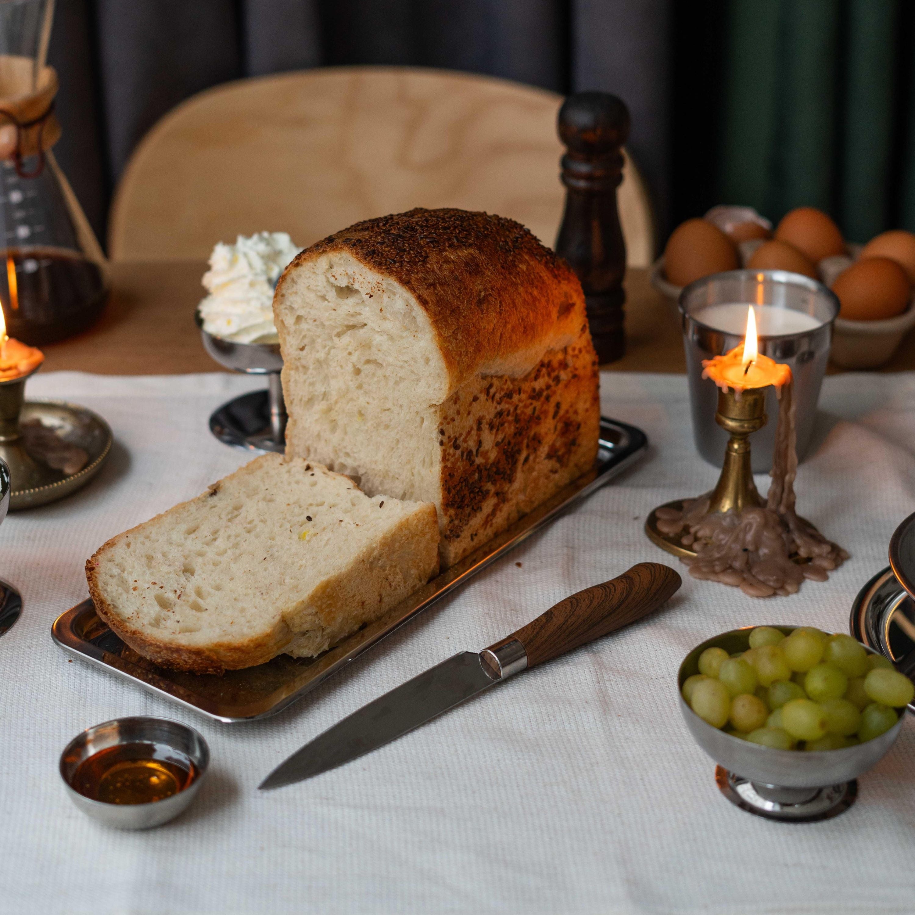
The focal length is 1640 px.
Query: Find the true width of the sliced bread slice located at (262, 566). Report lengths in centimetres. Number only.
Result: 9.1
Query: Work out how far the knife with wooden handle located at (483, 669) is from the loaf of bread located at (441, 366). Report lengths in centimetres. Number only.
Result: 14.7
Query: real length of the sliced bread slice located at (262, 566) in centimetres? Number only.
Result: 16.9
